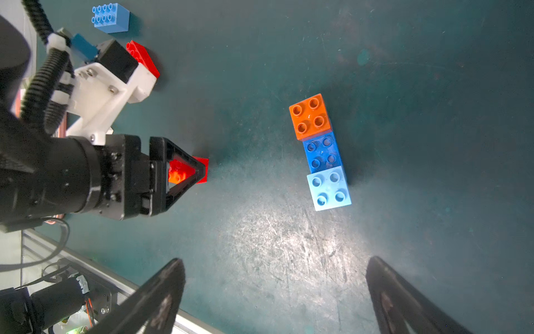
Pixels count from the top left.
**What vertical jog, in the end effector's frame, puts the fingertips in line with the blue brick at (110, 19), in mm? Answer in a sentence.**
In the gripper's own frame, the vertical correction needed to align with the blue brick at (110, 19) is 153 mm up.

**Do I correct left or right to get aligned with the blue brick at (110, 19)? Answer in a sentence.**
In this image, the blue brick at (110, 19) sits on the gripper's left.

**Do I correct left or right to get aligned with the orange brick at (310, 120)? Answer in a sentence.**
In this image, the orange brick at (310, 120) sits on the gripper's right.

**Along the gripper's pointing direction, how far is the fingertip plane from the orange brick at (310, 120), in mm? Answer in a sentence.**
The gripper's remaining advance to be level with the orange brick at (310, 120) is 111 mm.

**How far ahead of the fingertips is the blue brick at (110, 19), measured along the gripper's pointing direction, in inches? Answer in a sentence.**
The fingertips would draw even with the blue brick at (110, 19) after a forward move of 12.6 in.

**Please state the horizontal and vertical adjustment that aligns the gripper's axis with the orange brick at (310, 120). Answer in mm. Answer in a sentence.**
Aligning the claw with the orange brick at (310, 120) in the end effector's frame takes 38 mm to the right and 45 mm up.

